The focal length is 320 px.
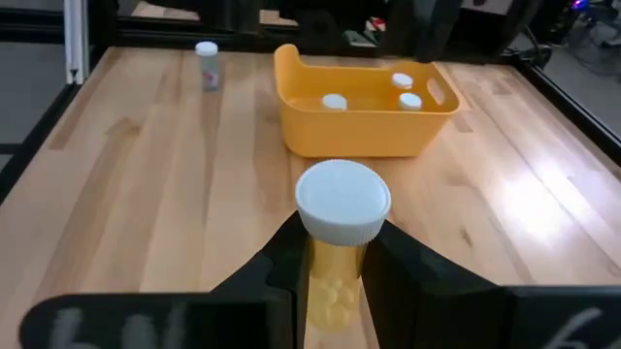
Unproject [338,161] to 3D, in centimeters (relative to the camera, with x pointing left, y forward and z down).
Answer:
(-0.8, 8.7, -0.3)

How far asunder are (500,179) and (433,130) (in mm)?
116

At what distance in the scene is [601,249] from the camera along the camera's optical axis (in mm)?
324

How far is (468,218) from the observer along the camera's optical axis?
0.334 meters

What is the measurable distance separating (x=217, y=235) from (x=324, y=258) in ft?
0.735

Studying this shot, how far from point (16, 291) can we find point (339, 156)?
0.308m

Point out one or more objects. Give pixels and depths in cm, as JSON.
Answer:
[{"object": "orange-tinted medicine bottle", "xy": [340, 237], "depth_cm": 7.8}]

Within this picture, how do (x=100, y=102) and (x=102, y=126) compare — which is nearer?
(x=102, y=126)

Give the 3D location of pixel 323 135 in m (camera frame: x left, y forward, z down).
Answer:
(-0.015, 0.333, -0.039)

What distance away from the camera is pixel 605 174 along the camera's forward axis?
409 mm

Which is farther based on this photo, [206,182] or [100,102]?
[100,102]

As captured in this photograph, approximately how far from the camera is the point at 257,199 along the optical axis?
32.3 cm

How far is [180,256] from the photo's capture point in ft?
0.893

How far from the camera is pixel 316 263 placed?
0.293ft

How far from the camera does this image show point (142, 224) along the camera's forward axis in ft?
0.949

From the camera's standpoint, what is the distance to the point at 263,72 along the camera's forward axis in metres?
0.491

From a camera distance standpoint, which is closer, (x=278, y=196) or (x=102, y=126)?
(x=278, y=196)

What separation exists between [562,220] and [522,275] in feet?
0.341
